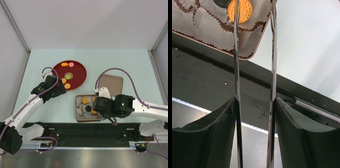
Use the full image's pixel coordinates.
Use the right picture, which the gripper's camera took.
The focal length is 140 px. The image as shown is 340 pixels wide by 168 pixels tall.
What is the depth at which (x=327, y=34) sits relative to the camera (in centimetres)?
30.1

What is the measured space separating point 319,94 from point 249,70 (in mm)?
194

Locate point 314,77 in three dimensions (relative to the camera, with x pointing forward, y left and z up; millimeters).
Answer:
(341, -145, 16)

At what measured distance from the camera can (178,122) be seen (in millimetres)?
364

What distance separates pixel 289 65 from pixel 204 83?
0.680ft

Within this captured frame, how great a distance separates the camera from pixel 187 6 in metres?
0.25

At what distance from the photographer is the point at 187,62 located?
31.0 centimetres

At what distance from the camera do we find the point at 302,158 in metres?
0.07

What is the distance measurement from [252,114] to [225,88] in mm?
102

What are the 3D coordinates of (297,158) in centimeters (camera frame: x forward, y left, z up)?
(7.1, -2.2, -4.0)

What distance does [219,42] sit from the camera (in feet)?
0.89

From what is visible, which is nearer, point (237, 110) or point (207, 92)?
point (237, 110)

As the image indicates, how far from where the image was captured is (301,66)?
1.079ft

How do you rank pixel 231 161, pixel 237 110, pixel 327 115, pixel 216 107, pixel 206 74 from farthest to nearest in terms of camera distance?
pixel 231 161, pixel 327 115, pixel 216 107, pixel 206 74, pixel 237 110

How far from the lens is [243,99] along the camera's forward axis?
350mm

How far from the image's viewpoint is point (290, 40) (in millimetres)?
304

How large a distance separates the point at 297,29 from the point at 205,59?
0.21m

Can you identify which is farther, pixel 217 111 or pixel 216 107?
pixel 216 107

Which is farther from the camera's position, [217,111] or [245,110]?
[245,110]

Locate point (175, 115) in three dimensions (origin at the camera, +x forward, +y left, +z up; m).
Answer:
(0.356, 0.210, -0.082)

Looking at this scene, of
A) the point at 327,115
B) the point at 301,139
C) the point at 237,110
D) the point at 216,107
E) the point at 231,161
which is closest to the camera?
the point at 301,139

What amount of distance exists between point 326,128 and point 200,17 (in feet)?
0.91

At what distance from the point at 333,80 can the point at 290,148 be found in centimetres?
32.1
